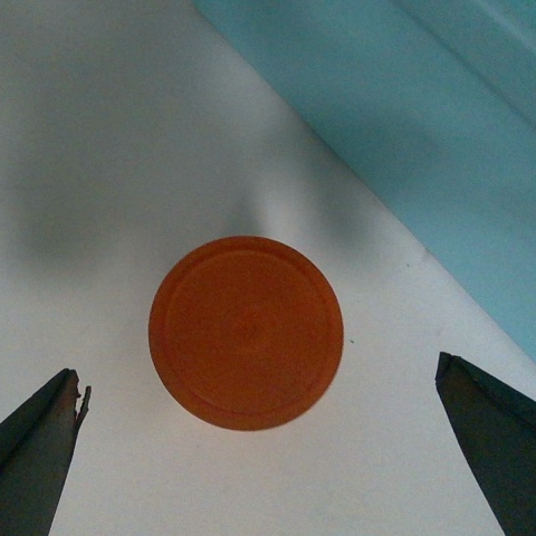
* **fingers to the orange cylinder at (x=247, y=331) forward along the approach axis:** 0.007 m
